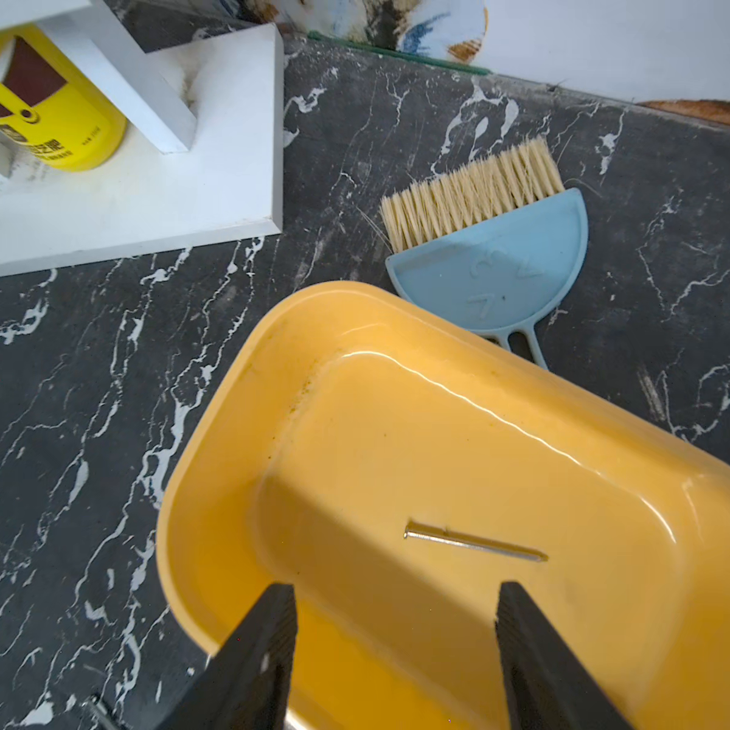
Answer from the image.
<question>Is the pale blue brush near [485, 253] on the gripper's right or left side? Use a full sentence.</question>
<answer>Relative to the gripper, the pale blue brush near [485, 253] is on the right.</answer>
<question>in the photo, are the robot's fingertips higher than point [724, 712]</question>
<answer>Yep.</answer>
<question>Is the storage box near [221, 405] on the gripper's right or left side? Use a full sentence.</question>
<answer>Relative to the gripper, the storage box near [221, 405] is on the left.</answer>
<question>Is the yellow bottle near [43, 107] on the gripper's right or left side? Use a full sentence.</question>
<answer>Relative to the gripper, the yellow bottle near [43, 107] is on the left.</answer>
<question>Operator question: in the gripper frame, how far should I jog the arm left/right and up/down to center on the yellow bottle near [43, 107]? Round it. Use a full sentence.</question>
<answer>In the gripper's own frame, pointing the fingers straight at the yellow bottle near [43, 107] calls for a shift of 22cm left and 11cm up.</answer>
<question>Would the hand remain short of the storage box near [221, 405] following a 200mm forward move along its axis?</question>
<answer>nope</answer>
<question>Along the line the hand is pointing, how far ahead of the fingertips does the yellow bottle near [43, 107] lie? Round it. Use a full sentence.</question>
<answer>Depth-wise, along the approach, the yellow bottle near [43, 107] lies in front of the fingers by 23cm.</answer>
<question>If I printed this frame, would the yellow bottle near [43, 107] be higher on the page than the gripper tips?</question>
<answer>Yep.</answer>
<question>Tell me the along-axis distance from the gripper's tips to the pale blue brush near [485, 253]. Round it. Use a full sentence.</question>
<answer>The forward distance from the fingertips along the gripper's axis to the pale blue brush near [485, 253] is 19cm.</answer>
